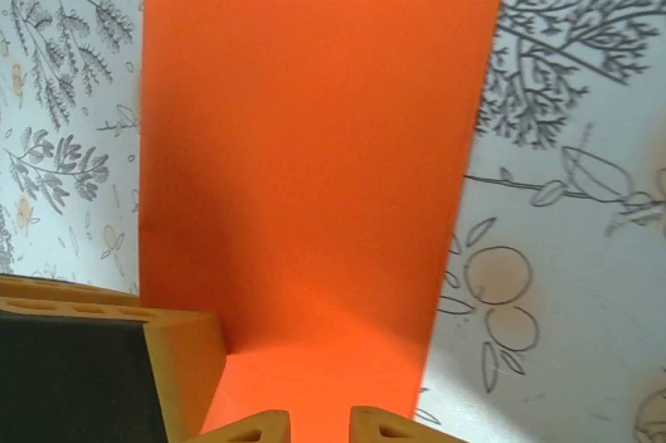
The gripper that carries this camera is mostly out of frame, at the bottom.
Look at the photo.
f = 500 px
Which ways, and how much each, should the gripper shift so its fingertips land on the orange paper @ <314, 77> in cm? Left 0.1 cm; up 5.8 cm; forward 4.9 cm
